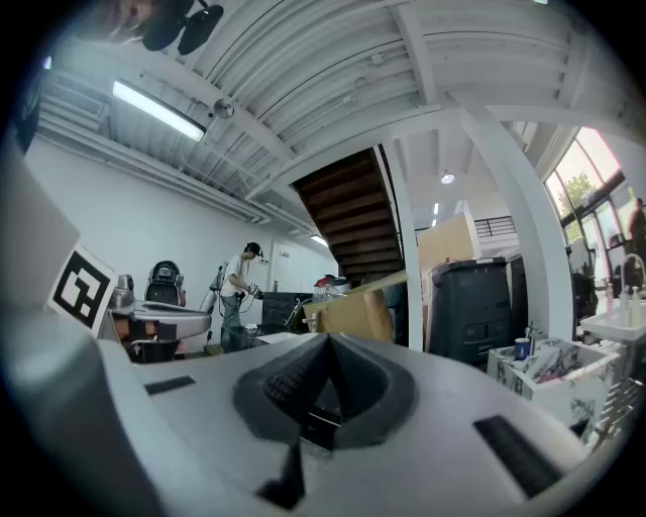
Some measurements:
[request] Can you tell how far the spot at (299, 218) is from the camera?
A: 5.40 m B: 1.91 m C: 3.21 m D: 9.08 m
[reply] C
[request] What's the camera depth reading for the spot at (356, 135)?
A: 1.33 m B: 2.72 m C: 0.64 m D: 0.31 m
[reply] A
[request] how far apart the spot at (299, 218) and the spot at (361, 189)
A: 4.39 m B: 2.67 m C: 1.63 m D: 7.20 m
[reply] C
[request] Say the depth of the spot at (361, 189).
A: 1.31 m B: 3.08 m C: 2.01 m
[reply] C
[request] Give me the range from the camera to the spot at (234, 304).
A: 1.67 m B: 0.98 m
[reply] A
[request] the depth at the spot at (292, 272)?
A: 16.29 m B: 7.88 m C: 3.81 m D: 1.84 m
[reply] C
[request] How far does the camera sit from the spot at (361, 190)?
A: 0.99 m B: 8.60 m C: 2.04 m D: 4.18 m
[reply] C
